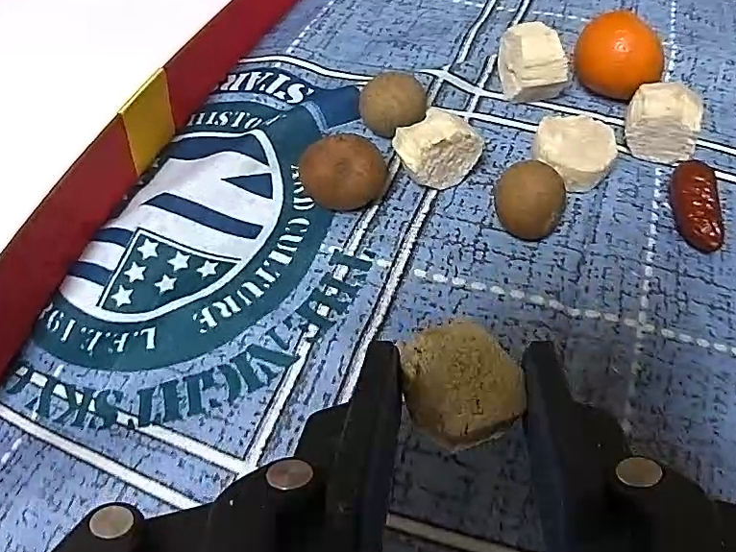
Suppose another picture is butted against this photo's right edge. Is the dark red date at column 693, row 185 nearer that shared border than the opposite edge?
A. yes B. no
A
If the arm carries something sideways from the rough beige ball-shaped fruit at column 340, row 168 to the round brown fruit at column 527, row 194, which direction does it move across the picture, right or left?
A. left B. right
B
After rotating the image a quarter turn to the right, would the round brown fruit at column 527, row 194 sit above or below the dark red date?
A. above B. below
A
